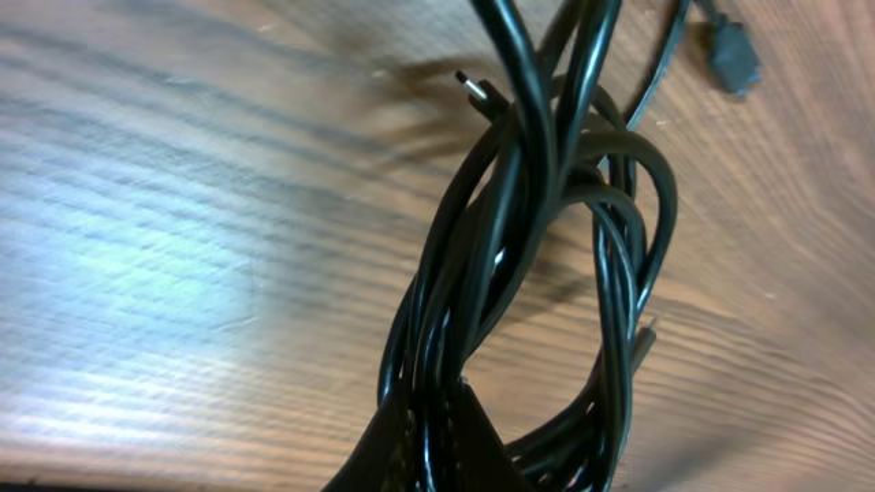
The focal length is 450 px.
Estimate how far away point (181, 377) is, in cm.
17.0
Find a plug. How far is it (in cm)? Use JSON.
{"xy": [733, 62], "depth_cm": 16.5}
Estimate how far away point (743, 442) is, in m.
0.357
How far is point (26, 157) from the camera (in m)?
0.119
